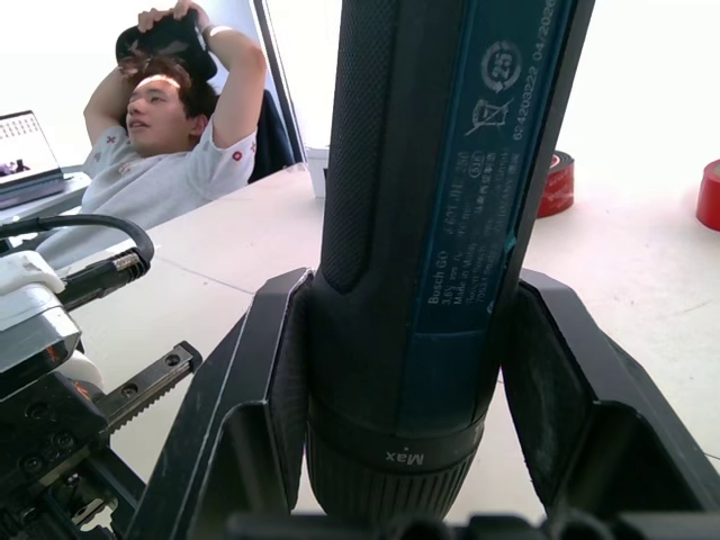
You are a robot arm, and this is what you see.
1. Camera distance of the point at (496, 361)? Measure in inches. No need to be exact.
I'd say 3 inches.
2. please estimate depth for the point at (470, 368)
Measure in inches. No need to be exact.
Somewhere near 3 inches.
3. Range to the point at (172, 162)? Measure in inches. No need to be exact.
Roughly 37 inches.
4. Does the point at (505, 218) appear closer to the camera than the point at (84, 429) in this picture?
Yep.
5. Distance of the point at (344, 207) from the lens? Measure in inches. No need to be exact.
I'd estimate 3 inches.
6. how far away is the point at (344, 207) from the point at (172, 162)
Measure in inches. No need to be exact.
roughly 38 inches
